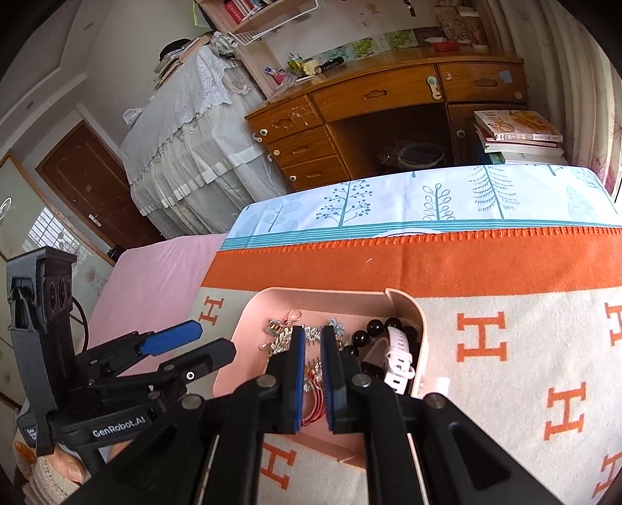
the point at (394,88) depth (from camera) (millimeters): 689
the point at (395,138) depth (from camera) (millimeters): 1168
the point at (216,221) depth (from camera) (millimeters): 1525
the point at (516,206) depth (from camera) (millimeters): 208
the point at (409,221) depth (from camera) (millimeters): 273
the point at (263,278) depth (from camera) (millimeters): 329
